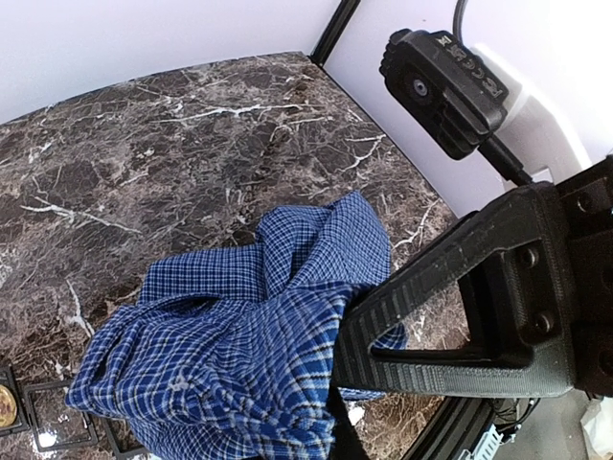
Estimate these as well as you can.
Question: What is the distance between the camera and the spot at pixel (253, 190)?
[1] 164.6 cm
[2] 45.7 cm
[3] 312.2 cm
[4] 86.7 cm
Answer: 2

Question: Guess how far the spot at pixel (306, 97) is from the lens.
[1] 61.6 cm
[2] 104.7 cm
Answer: 1

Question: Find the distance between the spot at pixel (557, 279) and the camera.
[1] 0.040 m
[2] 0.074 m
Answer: 2

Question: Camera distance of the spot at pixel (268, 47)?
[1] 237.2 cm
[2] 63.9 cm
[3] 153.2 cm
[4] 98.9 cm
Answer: 2

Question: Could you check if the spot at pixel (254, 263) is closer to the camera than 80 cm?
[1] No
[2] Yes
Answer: 2

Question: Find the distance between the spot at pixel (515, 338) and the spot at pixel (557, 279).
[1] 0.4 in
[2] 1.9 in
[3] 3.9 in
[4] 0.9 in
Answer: 4

